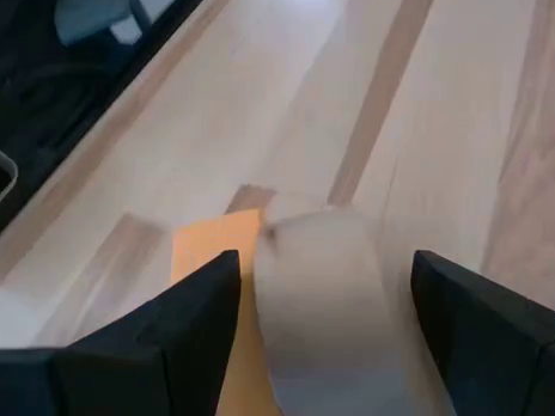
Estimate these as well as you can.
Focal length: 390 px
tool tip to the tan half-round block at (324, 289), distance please The gap is 13 millimeters.
